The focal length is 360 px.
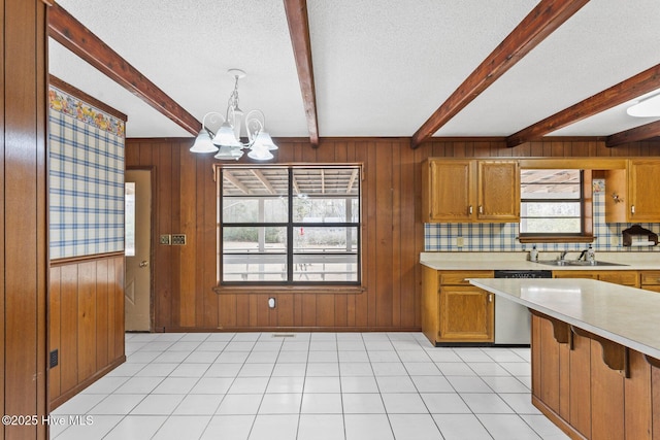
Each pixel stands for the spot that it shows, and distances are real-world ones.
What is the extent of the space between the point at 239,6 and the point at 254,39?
0.30m

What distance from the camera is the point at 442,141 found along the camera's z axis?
4.36 meters

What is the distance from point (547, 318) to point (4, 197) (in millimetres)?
2773

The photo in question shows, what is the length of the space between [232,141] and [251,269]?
3047mm

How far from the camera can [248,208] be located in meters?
4.56

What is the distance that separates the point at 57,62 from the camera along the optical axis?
238 centimetres

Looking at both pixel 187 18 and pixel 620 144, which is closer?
pixel 187 18

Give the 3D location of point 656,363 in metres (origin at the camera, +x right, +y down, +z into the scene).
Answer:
(1.43, 0.63, 1.58)

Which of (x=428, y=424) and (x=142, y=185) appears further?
(x=142, y=185)

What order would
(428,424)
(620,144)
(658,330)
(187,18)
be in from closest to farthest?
(658,330)
(187,18)
(428,424)
(620,144)

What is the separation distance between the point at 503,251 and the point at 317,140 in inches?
101

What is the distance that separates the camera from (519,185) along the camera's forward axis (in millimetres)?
4059

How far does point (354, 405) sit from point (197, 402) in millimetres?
1139

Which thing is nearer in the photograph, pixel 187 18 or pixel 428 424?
pixel 187 18

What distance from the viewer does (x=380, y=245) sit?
4.38m

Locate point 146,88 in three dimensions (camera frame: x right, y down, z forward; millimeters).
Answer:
(-1331, -960, 2633)

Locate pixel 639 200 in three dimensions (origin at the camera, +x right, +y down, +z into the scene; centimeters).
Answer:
(345, -22, 403)

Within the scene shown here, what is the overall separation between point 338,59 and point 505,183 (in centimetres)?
267

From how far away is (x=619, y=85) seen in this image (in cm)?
270

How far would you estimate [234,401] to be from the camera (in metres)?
2.65

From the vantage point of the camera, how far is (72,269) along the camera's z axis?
2.79m

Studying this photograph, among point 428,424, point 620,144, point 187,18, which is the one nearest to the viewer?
point 187,18

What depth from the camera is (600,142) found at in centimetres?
430
